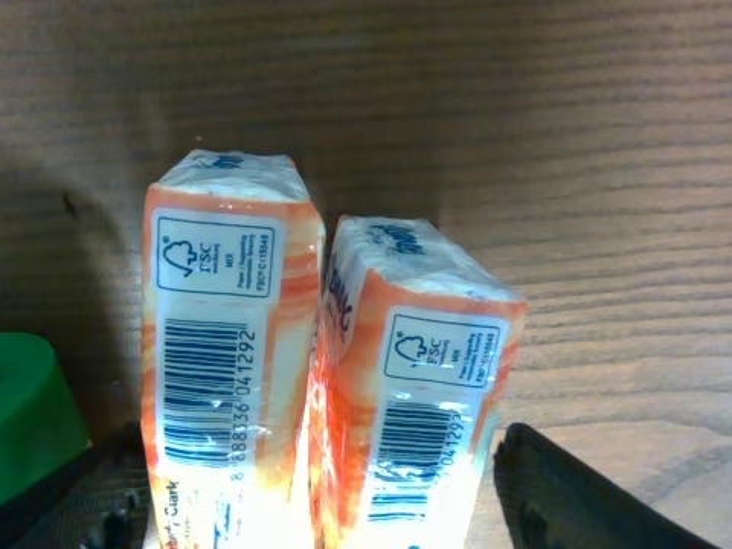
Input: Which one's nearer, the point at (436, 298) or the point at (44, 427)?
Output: The point at (436, 298).
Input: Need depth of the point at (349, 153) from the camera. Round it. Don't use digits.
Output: Twelve centimetres.
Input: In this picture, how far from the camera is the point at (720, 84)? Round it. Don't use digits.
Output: Thirteen centimetres.
